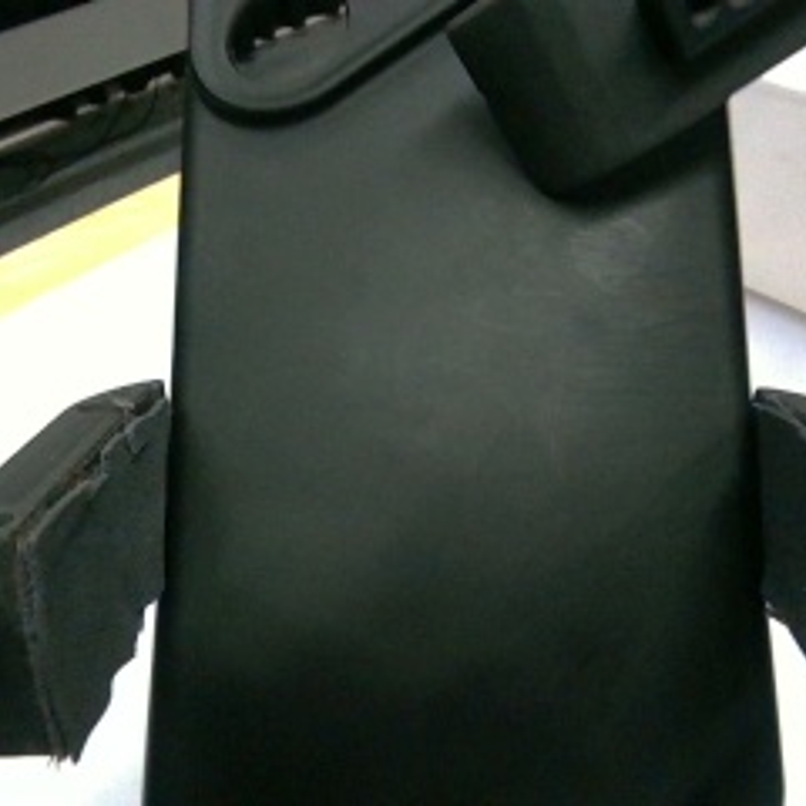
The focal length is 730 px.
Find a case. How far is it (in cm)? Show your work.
Location: (448, 468)
Edges: (175, 384), (748, 417)
Span in the image = √((748 − 175)² + (417 − 384)²) = 574 px
True span ≈ 6.9 cm
Depth = focal length × true span ÷ span in the image = 730 × 6.9 ÷ 574 = 8.8 cm
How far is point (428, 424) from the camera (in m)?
0.086
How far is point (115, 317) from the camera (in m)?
0.362
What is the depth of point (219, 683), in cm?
8.1
